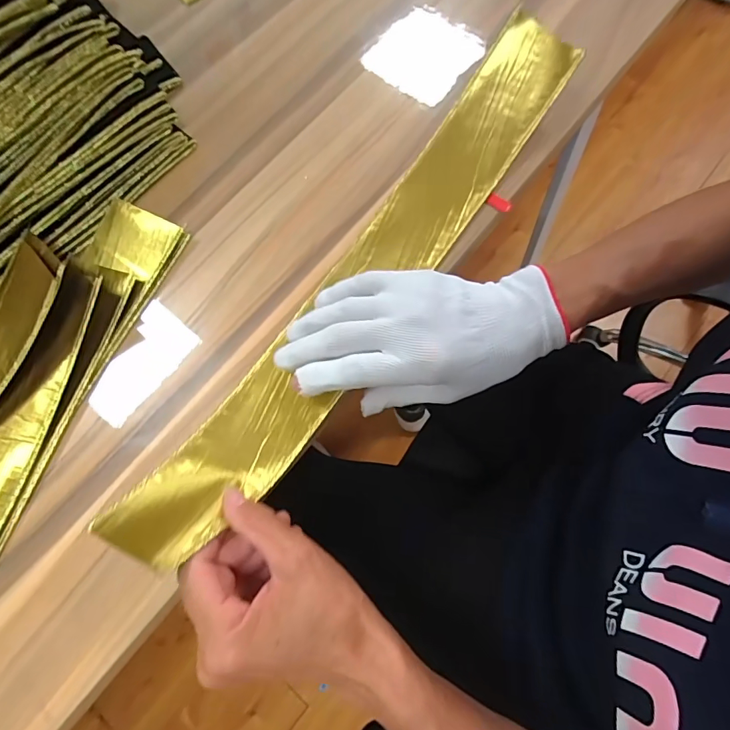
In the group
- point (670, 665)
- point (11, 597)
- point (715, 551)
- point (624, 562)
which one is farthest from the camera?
point (11, 597)

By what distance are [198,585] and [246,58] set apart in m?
0.42

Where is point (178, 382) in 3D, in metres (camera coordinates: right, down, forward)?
(-0.129, 0.012, 0.310)

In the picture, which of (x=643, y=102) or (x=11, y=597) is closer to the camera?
(x=11, y=597)

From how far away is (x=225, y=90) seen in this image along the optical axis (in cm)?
40.3

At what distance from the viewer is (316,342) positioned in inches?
10.63

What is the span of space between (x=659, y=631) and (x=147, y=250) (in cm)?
37.6

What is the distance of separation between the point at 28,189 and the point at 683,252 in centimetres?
45.2

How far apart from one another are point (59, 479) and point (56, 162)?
22.3 cm

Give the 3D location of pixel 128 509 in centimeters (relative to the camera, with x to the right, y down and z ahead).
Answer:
(-12.6, 7.7, 24.1)

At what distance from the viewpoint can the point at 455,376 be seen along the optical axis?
0.26m

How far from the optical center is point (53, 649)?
0.26m

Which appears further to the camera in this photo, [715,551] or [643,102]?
[643,102]

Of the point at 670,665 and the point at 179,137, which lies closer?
the point at 670,665

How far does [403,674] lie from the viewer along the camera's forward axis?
230 mm

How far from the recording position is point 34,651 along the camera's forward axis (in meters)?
0.26

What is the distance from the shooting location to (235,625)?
20.6 centimetres

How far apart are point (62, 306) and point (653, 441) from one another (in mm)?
383

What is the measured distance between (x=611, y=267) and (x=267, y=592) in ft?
0.93

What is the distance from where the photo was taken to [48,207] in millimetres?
330

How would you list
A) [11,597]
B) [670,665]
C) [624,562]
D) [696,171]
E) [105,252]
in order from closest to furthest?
[670,665], [624,562], [11,597], [105,252], [696,171]

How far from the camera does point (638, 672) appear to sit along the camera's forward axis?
18.6cm

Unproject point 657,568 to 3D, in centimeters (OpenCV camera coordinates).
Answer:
(14.0, 9.7, 21.0)
